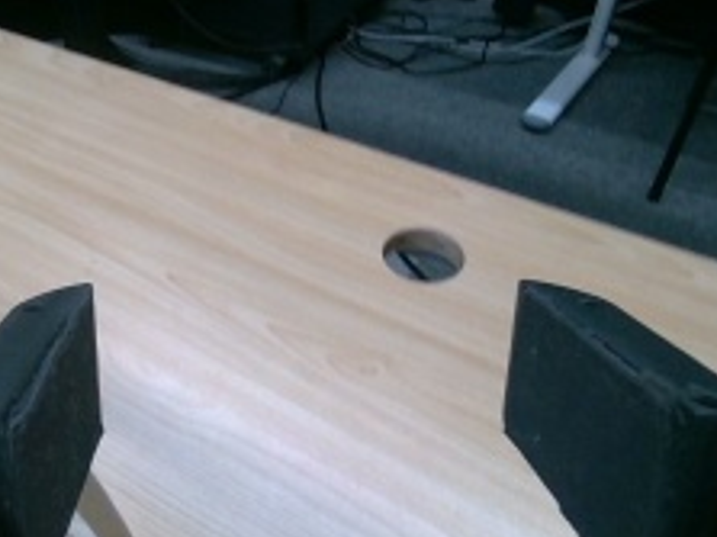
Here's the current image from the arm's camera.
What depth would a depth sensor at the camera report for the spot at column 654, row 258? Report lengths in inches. roughly 17.8 inches
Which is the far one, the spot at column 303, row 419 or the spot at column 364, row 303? the spot at column 364, row 303
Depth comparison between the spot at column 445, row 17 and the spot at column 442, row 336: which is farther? the spot at column 445, row 17
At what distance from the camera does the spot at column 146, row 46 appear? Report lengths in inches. roughly 71.3 inches
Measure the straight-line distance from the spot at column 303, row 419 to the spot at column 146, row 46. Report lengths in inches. roughly 66.8 inches
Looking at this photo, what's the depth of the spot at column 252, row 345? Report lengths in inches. roughly 15.0 inches
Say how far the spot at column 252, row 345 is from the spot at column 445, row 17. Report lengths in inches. roughly 77.1 inches
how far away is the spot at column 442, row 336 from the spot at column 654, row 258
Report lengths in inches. roughly 5.8 inches
